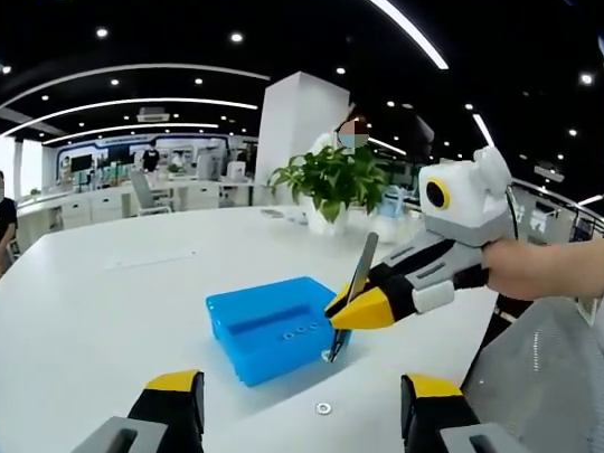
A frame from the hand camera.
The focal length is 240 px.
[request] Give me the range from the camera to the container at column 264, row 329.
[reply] ~11.8 in
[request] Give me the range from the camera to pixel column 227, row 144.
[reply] ~191.9 in
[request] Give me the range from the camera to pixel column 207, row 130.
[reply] ~192.8 in
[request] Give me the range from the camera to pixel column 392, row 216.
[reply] ~31.0 in
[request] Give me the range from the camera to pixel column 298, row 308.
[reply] ~13.9 in
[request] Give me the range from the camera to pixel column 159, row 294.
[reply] ~13.8 in
